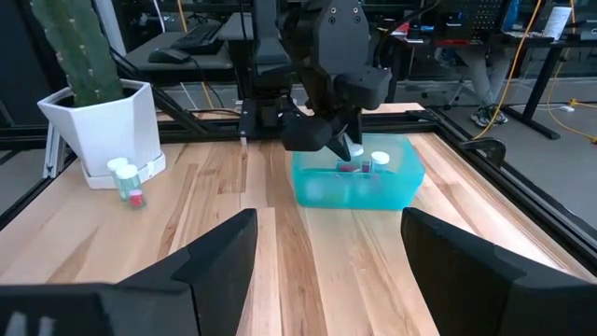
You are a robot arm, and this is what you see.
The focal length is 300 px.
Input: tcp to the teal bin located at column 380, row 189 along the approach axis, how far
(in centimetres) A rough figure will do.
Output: ~28 cm
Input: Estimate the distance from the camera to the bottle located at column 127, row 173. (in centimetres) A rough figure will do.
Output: ~40 cm
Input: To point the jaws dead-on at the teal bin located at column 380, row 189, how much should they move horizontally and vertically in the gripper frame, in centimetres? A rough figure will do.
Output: Right 9 cm, then down 12 cm
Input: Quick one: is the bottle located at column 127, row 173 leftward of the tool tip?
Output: Yes
